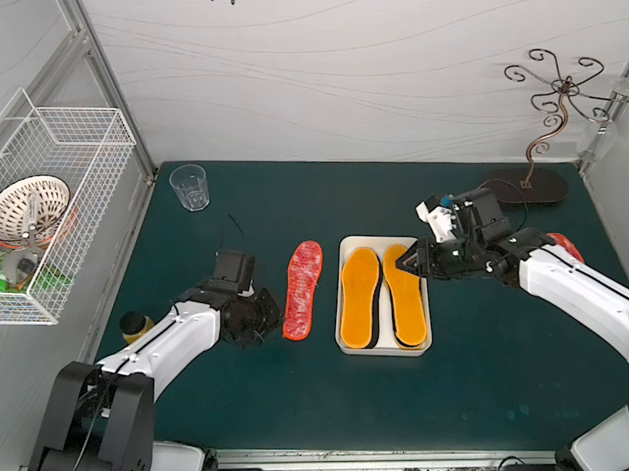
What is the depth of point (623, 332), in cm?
49.2
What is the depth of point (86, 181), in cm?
68.6
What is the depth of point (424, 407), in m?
0.843
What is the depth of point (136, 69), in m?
1.036
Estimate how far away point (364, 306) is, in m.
0.954
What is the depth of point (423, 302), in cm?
94.8
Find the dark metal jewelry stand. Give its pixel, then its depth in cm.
(525, 186), 118.1 cm
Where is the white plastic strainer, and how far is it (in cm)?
(24, 209), 68.1 cm
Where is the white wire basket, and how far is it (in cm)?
(10, 235), 65.8 cm
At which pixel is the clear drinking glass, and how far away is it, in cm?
(189, 182), 114.9 cm
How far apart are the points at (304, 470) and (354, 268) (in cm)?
39.8
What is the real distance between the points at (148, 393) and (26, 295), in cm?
23.8
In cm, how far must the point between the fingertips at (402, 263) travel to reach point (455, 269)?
13.2
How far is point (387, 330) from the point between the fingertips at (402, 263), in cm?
16.2
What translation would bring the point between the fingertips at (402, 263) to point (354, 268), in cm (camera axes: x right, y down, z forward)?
-8.9, 2.9, 15.2
